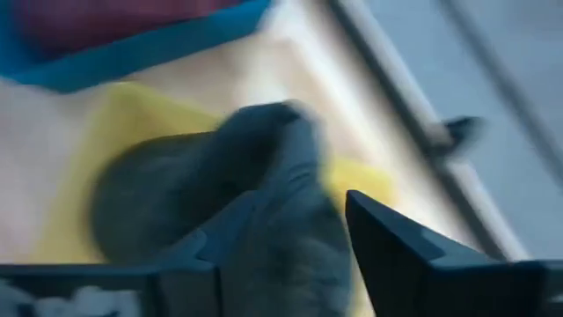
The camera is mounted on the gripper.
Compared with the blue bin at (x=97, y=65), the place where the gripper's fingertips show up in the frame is lower.
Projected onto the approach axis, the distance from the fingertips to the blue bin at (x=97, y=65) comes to 0.176 m.
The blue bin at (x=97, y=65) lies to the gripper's left.
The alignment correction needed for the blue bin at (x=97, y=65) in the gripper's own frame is 0.177 m left and 0.044 m up.
